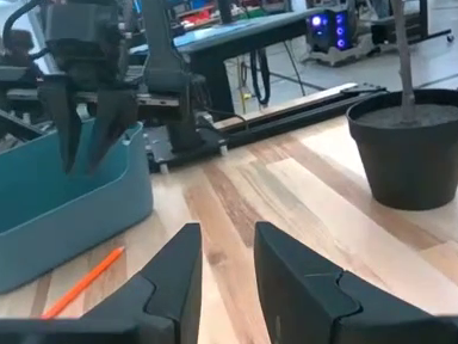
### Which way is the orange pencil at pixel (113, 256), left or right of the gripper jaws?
left

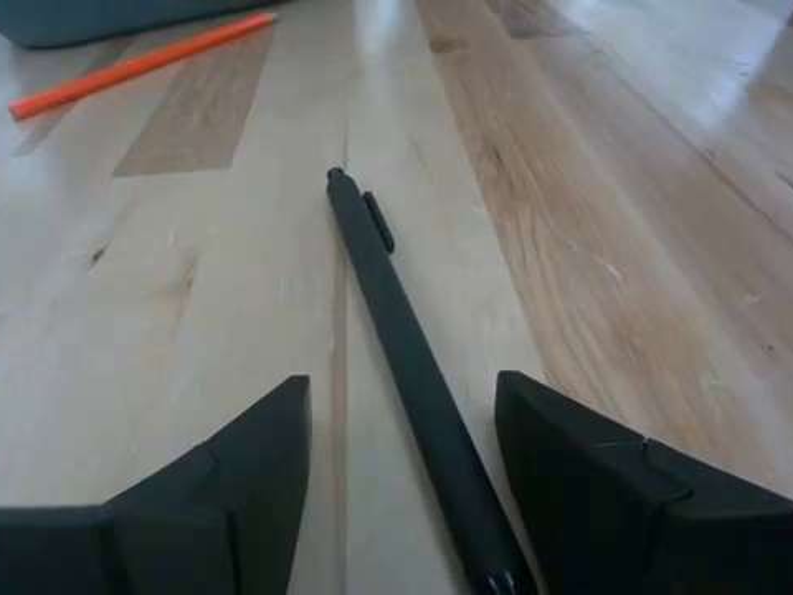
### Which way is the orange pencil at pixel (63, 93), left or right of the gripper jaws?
left

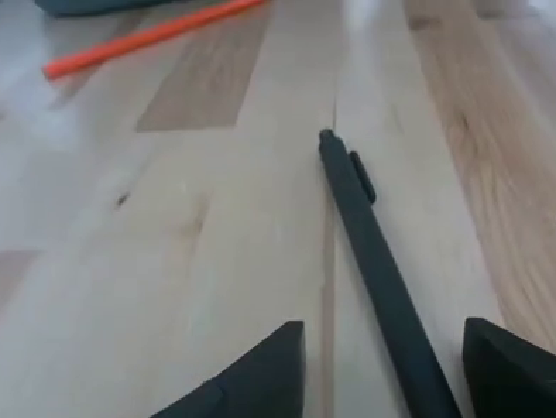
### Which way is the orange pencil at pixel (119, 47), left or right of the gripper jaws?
left

